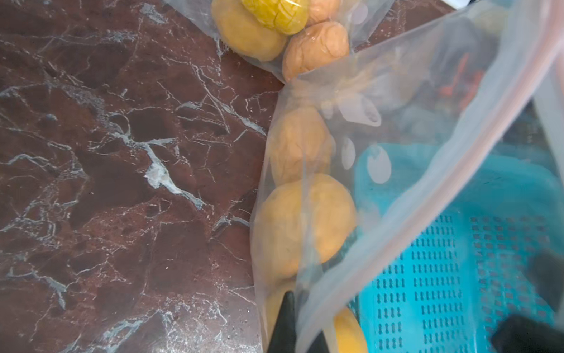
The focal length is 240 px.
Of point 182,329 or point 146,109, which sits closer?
point 182,329

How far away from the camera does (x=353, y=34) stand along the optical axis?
27.1 centimetres

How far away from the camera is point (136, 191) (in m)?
0.26

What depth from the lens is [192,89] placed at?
11.17 inches

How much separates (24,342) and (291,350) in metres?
0.28

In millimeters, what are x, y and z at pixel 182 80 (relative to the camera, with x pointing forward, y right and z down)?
(283, -115, -105)

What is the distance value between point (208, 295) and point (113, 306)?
82 mm

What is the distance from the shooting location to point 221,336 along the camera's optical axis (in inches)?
9.91

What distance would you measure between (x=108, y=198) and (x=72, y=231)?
3.8 centimetres

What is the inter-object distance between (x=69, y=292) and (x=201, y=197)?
131 mm

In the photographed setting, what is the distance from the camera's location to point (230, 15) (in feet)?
0.83

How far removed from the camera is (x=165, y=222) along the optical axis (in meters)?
0.26

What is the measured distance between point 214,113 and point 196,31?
0.342 ft

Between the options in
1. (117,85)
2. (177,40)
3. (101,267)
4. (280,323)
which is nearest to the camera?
(280,323)

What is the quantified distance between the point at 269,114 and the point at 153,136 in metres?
0.13

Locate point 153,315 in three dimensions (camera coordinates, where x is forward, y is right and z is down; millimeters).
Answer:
(242, -121, 123)

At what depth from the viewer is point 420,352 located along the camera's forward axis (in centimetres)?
29.4

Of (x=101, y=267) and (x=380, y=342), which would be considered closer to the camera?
(x=101, y=267)

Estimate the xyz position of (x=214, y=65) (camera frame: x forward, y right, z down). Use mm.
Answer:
(295, -82, -128)

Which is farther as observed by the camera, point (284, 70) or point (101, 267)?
point (284, 70)

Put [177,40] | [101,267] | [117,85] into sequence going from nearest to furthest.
[101,267] < [117,85] < [177,40]

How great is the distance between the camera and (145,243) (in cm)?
25.0

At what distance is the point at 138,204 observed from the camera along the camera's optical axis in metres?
0.25
